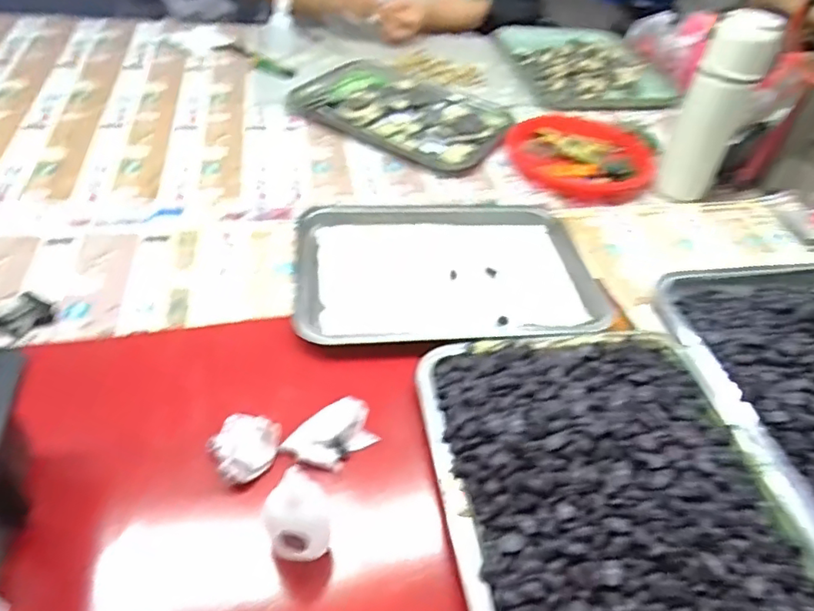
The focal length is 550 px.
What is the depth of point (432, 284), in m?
0.590
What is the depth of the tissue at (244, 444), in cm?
42.1
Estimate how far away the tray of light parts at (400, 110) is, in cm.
84.4
